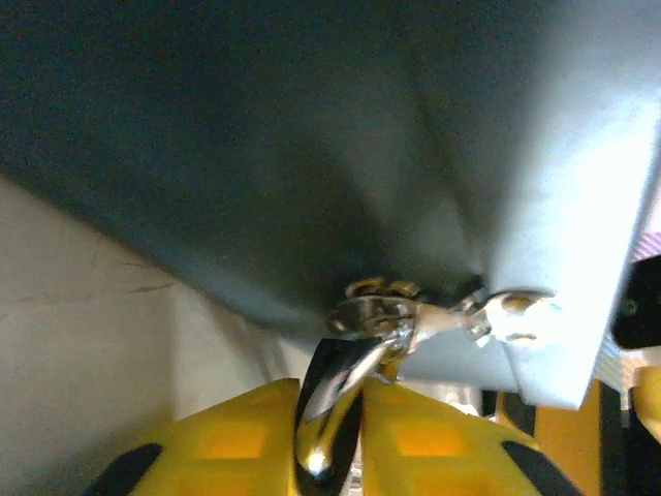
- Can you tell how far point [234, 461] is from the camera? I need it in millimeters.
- In this image, the depth of point [234, 461] is roughly 59 mm.
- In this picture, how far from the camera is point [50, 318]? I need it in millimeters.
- The distance from the camera to point [50, 318] comes out to 61 mm.
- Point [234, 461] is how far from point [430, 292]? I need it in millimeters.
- The straight-line distance between point [430, 292] and point [234, 461] is 41 mm.
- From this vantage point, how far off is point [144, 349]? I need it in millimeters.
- In camera coordinates, point [144, 349] has a depth of 75 mm.
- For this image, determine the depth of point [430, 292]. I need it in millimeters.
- Point [430, 292] sits 71 mm from the camera.
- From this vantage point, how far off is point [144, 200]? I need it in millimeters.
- From the lens, point [144, 200] is about 59 mm away.
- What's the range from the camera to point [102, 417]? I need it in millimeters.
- The photo places point [102, 417] at a depth of 67 mm.
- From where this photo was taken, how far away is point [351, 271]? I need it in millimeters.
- From where the picture was taken, point [351, 271] is about 69 mm away.
